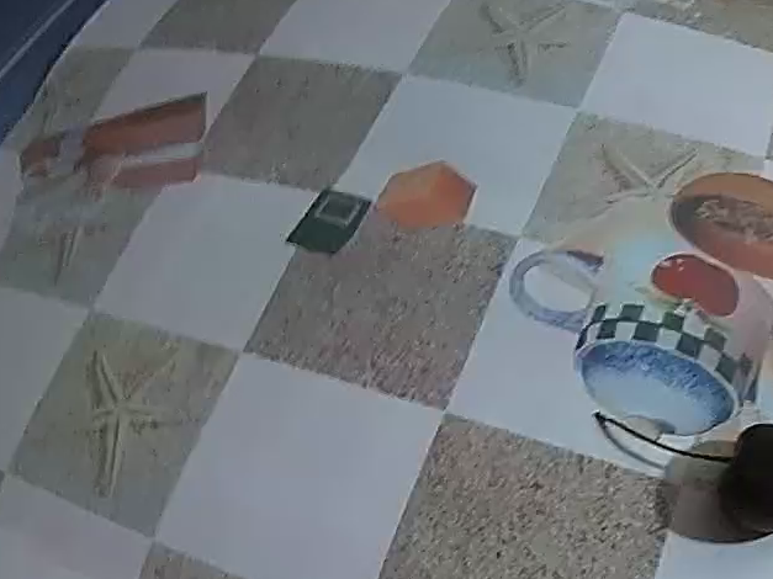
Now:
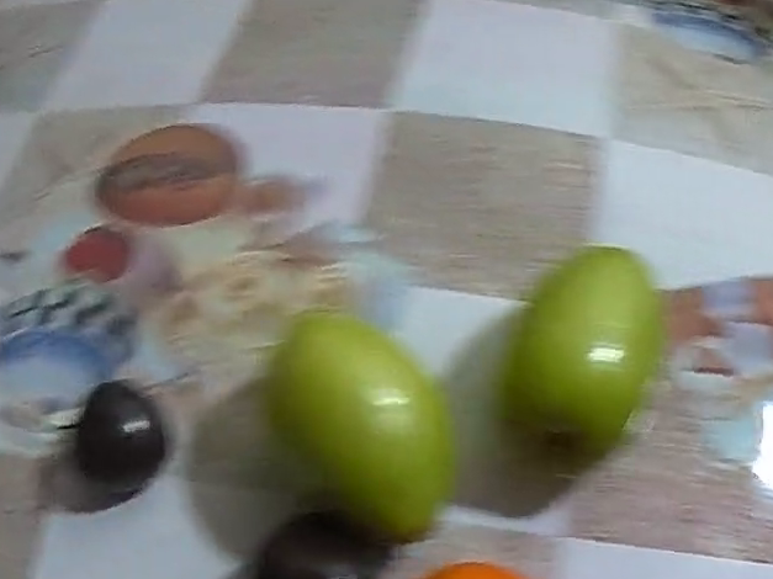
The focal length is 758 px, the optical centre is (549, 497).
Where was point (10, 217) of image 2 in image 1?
[568, 214]
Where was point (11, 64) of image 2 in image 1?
[521, 47]
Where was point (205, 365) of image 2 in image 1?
out of view
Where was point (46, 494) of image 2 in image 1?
[660, 517]
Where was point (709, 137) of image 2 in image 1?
out of view
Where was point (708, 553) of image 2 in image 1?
out of view
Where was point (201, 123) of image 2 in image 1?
out of view
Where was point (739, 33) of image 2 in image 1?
out of view
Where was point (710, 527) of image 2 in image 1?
out of view
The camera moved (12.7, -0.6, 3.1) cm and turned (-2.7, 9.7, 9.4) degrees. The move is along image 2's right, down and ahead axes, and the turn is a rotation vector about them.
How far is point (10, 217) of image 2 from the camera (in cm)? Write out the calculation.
Match in image 1: (568, 214)
Lens distortion: too large to triangulate
Depth by eye ~ 18.4 cm
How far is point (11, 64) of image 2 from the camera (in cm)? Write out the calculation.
Match in image 1: (521, 47)
Lens distortion: too large to triangulate
Depth by eye ~ 19.9 cm
